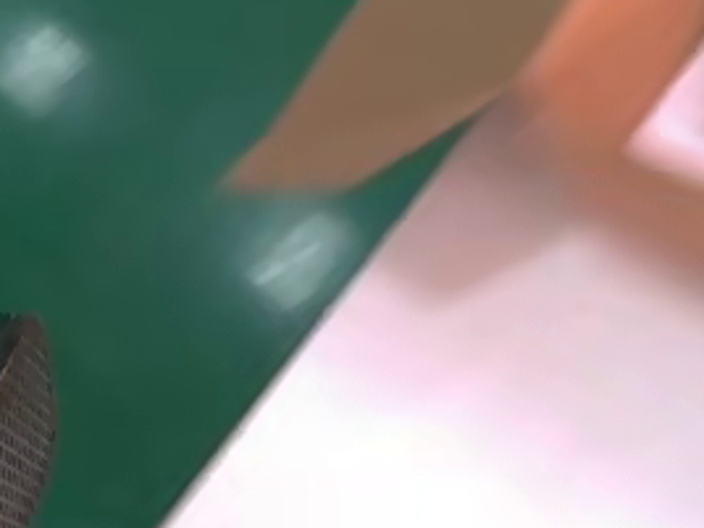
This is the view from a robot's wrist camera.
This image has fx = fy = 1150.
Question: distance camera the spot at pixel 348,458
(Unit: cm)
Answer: 34

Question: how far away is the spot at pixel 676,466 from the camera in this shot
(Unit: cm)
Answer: 30

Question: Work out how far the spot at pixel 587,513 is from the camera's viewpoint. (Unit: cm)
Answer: 31

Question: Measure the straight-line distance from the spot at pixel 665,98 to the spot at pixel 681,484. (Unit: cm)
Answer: 11

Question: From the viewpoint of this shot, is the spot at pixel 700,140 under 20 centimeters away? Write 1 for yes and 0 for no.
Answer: 0

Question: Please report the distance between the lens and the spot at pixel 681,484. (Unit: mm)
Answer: 298

